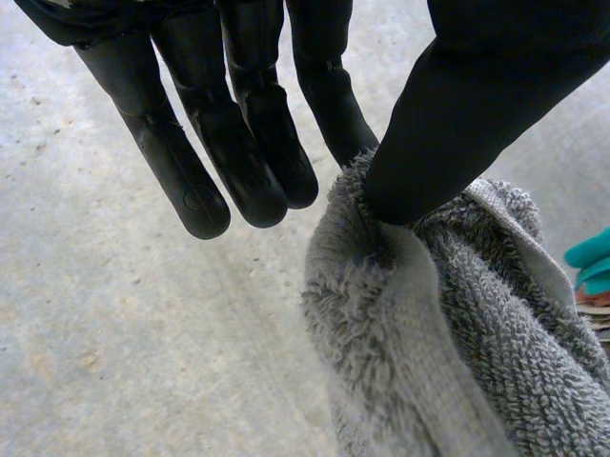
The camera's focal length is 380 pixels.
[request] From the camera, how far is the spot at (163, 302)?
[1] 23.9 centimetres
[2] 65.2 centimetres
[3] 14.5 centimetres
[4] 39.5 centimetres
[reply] 2
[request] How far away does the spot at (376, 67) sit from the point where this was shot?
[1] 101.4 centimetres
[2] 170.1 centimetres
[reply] 1
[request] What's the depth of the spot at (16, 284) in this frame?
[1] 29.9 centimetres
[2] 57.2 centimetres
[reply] 2
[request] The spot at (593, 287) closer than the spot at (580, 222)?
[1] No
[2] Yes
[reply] 2
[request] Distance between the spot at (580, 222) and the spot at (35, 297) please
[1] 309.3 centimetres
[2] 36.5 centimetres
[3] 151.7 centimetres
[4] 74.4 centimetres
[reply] 3
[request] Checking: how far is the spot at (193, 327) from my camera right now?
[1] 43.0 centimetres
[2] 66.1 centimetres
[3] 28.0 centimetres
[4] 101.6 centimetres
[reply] 2
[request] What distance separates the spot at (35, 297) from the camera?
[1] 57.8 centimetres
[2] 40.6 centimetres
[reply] 1
